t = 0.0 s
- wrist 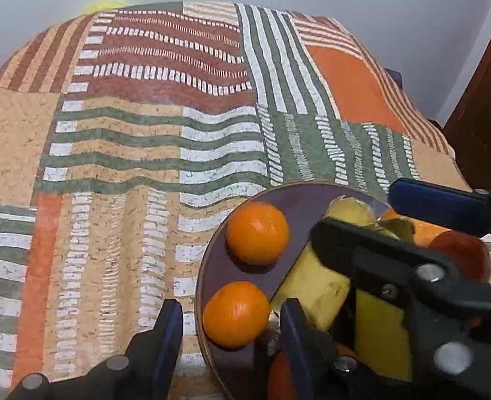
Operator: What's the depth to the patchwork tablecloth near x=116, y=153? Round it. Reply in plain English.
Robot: 22 centimeters or so.
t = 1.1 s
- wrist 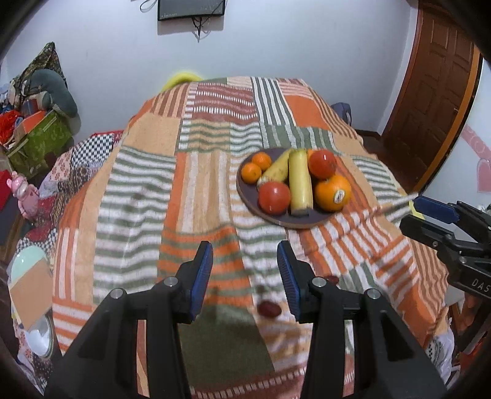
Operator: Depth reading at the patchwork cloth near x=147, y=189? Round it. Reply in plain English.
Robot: 29 centimeters, roughly.
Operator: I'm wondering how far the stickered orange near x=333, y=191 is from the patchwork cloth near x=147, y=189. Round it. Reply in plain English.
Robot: Close to 30 centimeters.
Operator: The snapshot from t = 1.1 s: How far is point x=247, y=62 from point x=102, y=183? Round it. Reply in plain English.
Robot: About 122 centimeters.
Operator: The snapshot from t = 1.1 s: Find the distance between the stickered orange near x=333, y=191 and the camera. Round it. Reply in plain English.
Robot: The camera is 26 centimeters from the stickered orange near x=333, y=191.
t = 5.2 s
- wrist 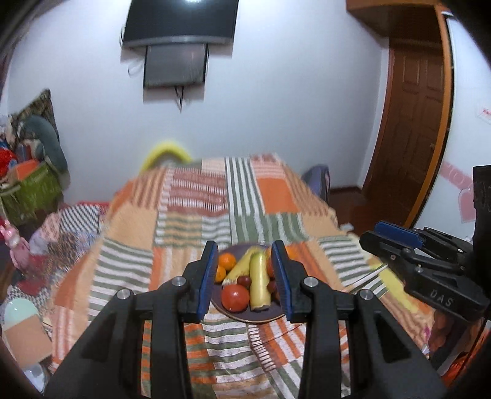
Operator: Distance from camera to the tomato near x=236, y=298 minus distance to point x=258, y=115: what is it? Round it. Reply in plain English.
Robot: About -102 centimeters.
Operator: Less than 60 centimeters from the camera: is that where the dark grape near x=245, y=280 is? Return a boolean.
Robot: true
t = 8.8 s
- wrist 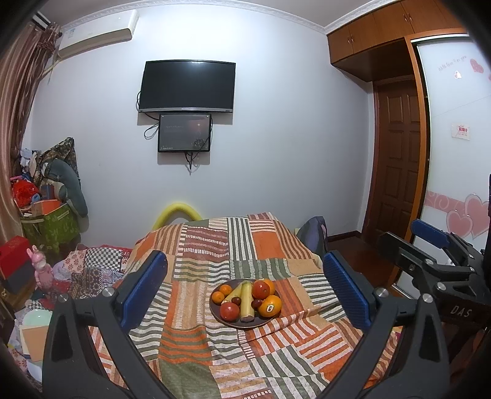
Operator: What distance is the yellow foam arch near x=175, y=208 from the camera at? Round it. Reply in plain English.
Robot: Somewhere near 141 centimeters.
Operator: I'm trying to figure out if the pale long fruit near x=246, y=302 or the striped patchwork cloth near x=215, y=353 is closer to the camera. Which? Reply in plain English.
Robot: The striped patchwork cloth is the nearer one.
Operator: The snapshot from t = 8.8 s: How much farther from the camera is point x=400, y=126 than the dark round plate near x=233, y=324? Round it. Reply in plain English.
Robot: Something like 104 centimeters.
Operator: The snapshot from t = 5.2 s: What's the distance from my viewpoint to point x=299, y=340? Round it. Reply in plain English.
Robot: 23 centimeters from the camera.
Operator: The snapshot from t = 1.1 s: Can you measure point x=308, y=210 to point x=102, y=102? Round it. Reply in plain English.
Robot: They're about 146 centimeters apart.
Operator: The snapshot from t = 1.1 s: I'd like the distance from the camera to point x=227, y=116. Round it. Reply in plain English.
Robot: Point x=227, y=116 sits about 44 centimeters away.
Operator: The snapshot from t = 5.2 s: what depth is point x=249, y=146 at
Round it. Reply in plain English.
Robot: 140 centimeters, roughly.
